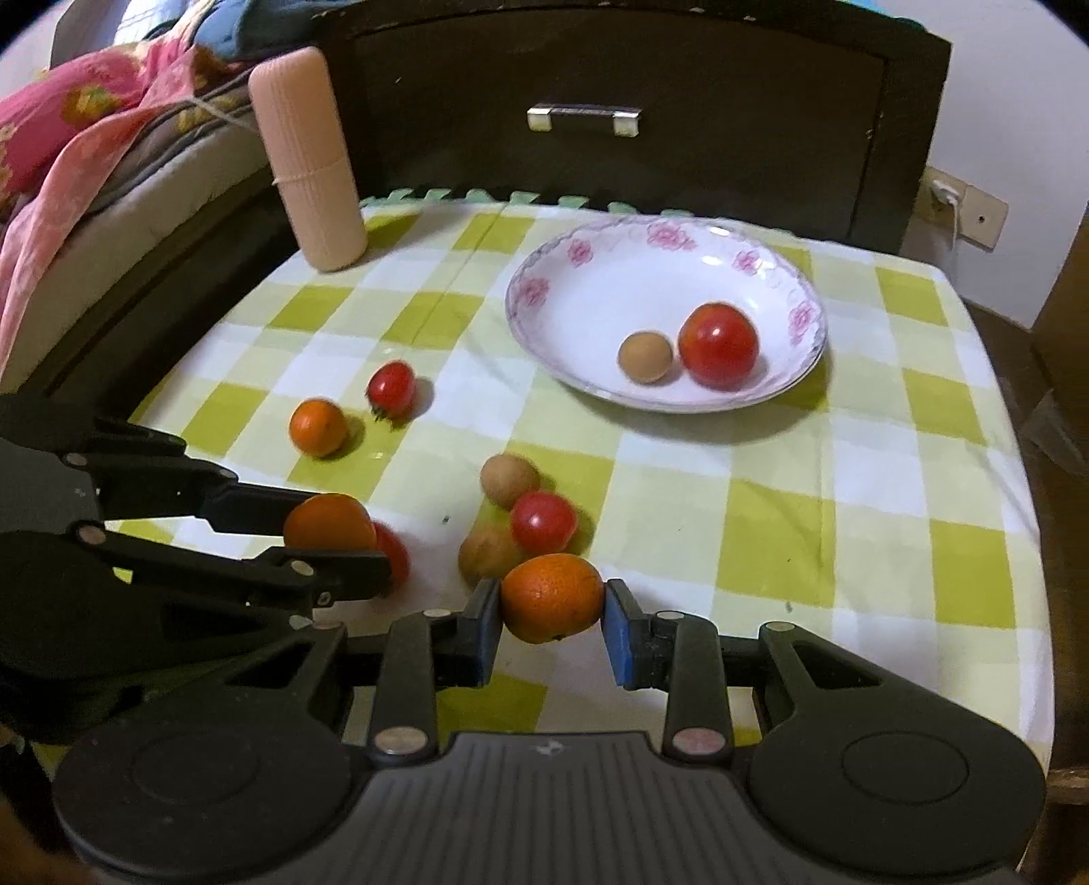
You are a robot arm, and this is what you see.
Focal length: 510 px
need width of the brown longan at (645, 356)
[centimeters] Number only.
2.9
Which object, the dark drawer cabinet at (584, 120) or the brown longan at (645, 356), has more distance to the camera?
dark drawer cabinet
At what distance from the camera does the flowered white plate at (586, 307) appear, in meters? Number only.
0.305
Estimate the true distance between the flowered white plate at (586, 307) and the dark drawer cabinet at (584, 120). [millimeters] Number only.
177
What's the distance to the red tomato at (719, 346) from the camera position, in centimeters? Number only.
23.4
